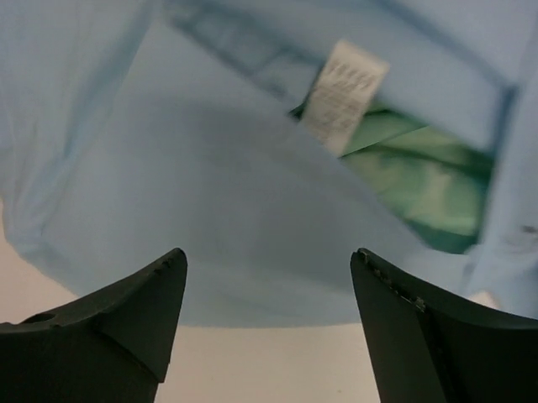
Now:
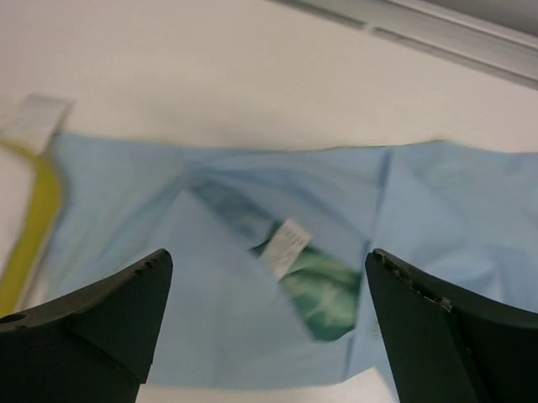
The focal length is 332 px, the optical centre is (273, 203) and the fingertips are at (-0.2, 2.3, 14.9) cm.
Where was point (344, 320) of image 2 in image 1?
[461, 226]
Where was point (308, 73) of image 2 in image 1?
out of view
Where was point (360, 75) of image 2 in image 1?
out of view
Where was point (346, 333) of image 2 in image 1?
[468, 248]
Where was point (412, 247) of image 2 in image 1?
out of view
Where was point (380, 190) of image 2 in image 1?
out of view
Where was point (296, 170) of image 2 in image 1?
out of view
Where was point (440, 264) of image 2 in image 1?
out of view
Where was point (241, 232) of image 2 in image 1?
[269, 90]
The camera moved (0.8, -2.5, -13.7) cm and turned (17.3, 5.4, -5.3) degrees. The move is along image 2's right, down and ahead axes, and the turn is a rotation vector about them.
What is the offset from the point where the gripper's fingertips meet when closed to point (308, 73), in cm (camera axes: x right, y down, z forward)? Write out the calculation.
Match in image 1: out of view, so can't triangulate
Depth by eye ≈ 34.7 cm
Right of the camera = (x − centre x) × depth / focal length = (308 − 273) × 34.7 / 332 = 3.7 cm
Down from the camera = (y − centre y) × depth / focal length = (73 − 203) × 34.7 / 332 = -13.6 cm
Offset = (right, down, depth) − fingertips = (3.7, -13.6, 34.7) − (-0.2, 2.3, 14.9) = (3.9, -15.9, 19.8) cm
If I closed now, would that point be between the fingertips? no
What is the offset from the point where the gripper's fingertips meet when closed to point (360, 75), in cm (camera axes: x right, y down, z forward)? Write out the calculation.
Match in image 1: out of view, so can't triangulate
Depth by eye ≈ 34.3 cm
Right of the camera = (x − centre x) × depth / focal length = (360 − 273) × 34.3 / 332 = 9.0 cm
Down from the camera = (y − centre y) × depth / focal length = (75 − 203) × 34.3 / 332 = -13.2 cm
Offset = (right, down, depth) − fingertips = (9.0, -13.2, 34.3) − (-0.2, 2.3, 14.9) = (9.2, -15.5, 19.4) cm
If I closed now, would that point be between the fingertips? no
